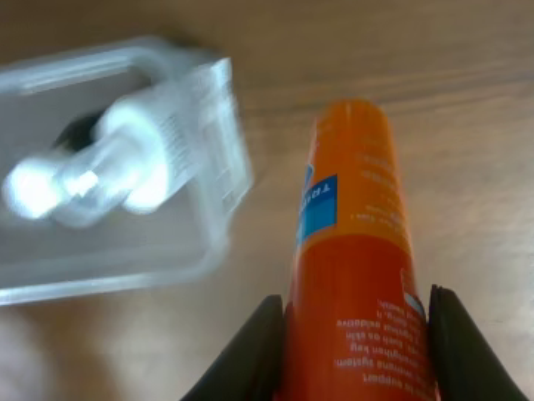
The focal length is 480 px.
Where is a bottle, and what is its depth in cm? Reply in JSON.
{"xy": [130, 169], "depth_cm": 24.4}
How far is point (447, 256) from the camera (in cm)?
36.1
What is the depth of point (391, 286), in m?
0.085
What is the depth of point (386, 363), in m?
0.072
